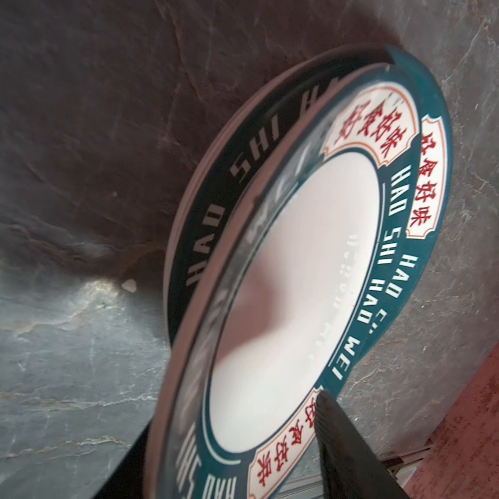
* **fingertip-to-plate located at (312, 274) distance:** 2.5 in
